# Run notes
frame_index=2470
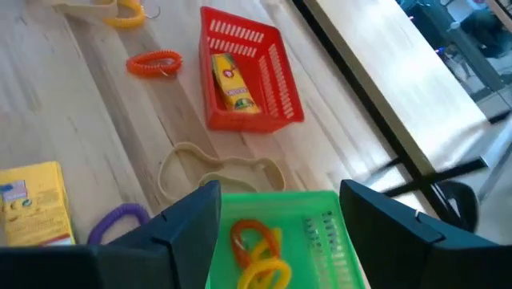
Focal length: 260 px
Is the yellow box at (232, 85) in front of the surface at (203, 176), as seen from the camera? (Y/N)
N.
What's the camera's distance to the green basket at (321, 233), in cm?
Approx. 28.6 cm.
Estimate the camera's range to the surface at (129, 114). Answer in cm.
Approx. 26.9 cm.
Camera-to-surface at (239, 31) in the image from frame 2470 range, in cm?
Approx. 34.7 cm.
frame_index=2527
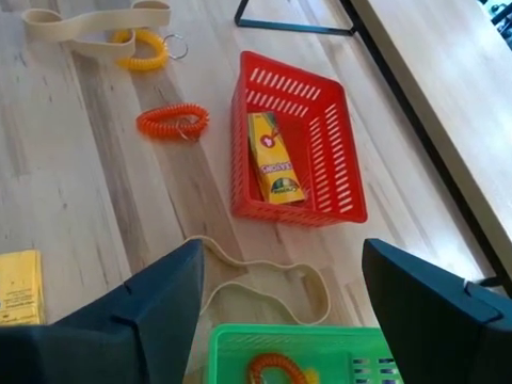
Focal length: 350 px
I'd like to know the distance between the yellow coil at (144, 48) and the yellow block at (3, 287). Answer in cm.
Approx. 24.0 cm.
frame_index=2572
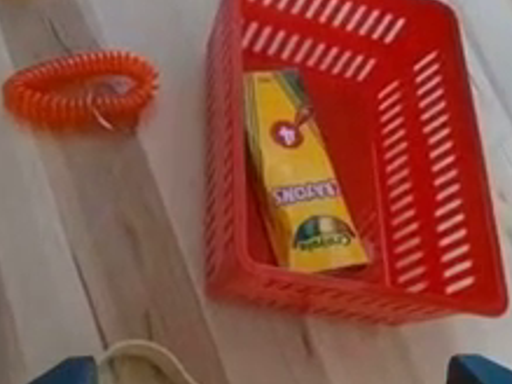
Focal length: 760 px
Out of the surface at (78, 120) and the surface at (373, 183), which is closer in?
The surface at (78, 120).
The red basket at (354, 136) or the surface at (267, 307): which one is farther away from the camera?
The red basket at (354, 136).
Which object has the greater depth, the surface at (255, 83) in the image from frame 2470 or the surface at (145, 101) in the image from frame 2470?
The surface at (255, 83) in the image from frame 2470.
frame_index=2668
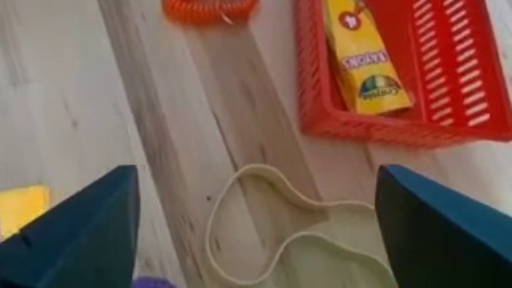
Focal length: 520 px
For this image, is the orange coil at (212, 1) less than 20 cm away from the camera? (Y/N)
N.
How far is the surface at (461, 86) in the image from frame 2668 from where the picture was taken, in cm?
Approx. 31.8 cm.
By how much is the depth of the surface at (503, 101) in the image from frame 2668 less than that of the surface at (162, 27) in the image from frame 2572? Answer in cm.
6.5 cm.
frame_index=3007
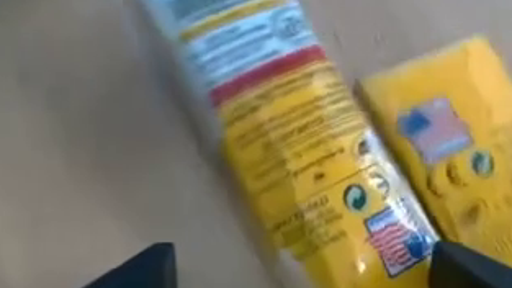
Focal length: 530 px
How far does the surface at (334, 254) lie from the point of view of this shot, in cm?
Approx. 10.7 cm.
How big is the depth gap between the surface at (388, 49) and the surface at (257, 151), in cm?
Approx. 3.2 cm.
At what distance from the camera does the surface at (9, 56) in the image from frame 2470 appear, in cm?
Approx. 23.9 cm.
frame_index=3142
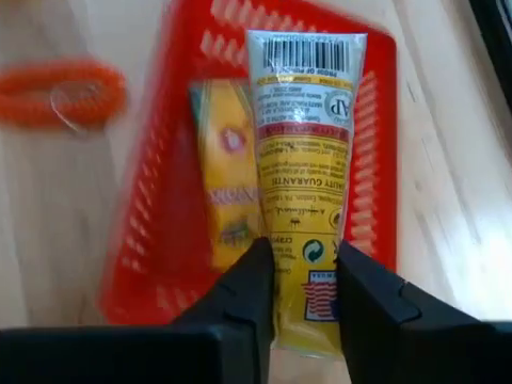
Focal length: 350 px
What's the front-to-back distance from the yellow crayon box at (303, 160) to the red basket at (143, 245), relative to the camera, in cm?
Approx. 7.3 cm.
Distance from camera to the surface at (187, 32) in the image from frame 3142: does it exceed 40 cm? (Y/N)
N.
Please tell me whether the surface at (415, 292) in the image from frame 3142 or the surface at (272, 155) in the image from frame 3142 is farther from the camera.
The surface at (272, 155) in the image from frame 3142.
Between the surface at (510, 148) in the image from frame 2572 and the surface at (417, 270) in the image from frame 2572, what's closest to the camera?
The surface at (417, 270) in the image from frame 2572.
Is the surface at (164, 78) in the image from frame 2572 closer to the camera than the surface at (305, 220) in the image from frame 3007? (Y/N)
N.
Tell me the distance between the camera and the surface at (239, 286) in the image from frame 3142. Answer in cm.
Approx. 7.3 cm.
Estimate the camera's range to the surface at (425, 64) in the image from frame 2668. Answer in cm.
Approx. 34.5 cm.
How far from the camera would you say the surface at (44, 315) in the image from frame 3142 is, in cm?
Approx. 15.1 cm.
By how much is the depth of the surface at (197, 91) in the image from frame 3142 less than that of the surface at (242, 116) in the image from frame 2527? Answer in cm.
10.4 cm.
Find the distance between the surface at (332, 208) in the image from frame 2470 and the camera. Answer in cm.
Approx. 27.5 cm.
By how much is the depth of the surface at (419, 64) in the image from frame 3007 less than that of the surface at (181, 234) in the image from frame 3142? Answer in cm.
4.4 cm.
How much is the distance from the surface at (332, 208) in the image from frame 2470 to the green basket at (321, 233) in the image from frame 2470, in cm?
Approx. 3.3 cm.
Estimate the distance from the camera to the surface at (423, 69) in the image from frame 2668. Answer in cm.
Approx. 34.6 cm.
